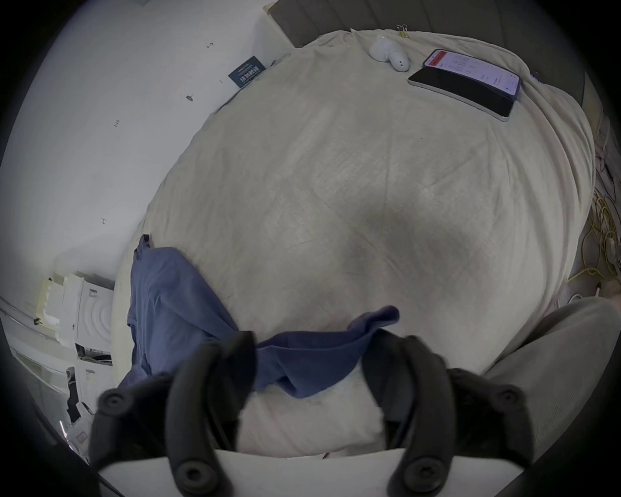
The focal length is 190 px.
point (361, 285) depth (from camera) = 14.4 cm.
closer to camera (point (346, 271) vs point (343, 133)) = Point (346, 271).
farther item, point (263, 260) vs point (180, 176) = Point (180, 176).
